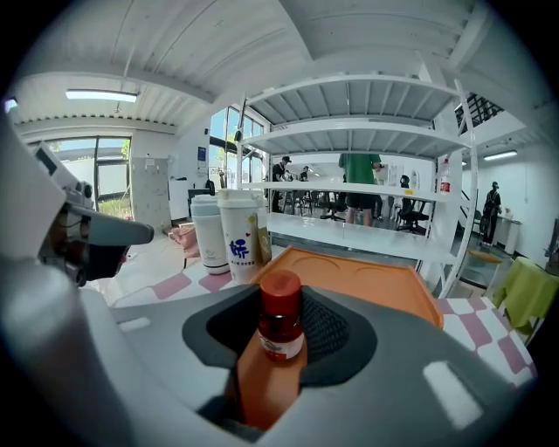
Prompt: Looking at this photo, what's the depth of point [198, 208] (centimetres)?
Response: I'd estimate 24.9 centimetres.

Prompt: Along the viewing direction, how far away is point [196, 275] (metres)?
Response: Its depth is about 0.278 metres.

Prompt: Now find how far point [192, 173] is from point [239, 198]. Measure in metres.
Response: About 4.271 metres.

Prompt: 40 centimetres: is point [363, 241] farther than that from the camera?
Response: Yes.

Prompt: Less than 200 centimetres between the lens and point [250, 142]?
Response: Yes.

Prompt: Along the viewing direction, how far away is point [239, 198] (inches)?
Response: It's roughly 7.9 inches from the lens.

